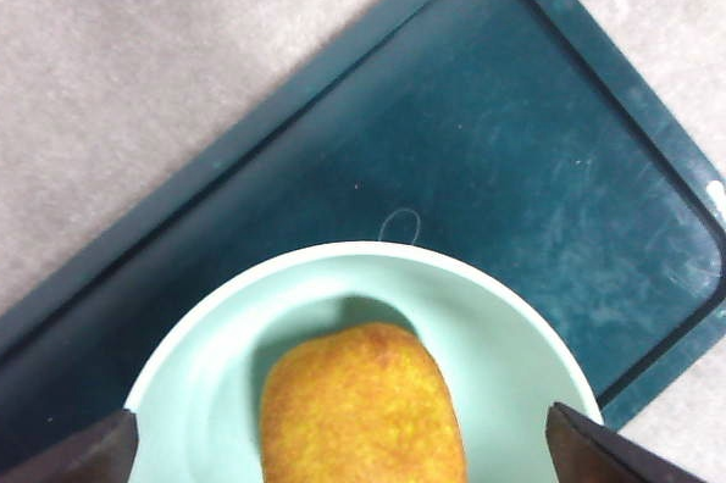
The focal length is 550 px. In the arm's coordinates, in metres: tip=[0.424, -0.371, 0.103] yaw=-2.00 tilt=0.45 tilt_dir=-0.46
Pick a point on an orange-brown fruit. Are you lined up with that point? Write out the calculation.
Orange-brown fruit: pixel (364, 447)
Spot straight below the gripper: (347, 408)
Gap right in the picture ≈ 0.005 m
Gap up in the picture ≈ -0.010 m
Picture right, in the arm's axes = (cos(yaw), sin(yaw)) = (cos(-2.00), sin(-2.00)) = (-0.416, -0.909)
Picture up, in the arm's axes = (-sin(yaw), cos(yaw)) = (0.909, -0.416)
Move = gap right × picture right + gap up × picture up = 0.005 × (-0.416, -0.909) + (-0.010) × (0.909, -0.416) = (-0.011, 0.000) m
New position = tip + move = (0.424, -0.371) + (-0.011, 0.000) = (0.413, -0.371) m
Distance to move = √((-0.011)² + 0.000²) = 0.011 m
Lined up (within 0.02 m)? 0.011 < 0.02, so yes
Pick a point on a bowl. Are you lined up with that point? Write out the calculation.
Bowl: pixel (189, 398)
Spot straight below the gripper: (347, 408)
Gap right in the picture ≈ -0.047 m
Gap up in the picture ≈ 0.001 m
Picture right, in the arm's axes = (cos(yaw), sin(yaw)) = (cos(-2.00), sin(-2.00)) = (-0.416, -0.909)
Picture up, in the arm's axes = (-sin(yaw), cos(yaw)) = (0.909, -0.416)
Move = gap right × picture right + gap up × picture up = -0.047 × (-0.416, -0.909) + 0.001 × (0.909, -0.416) = (0.020, 0.042) m
New position = tip + move = (0.424, -0.371) + (0.020, 0.042) = (0.444, -0.329) m
Distance to move = √(0.020² + 0.042²) = 0.047 m
Lined up (within 0.02 m)? 0.047 ≥ 0.02, so no
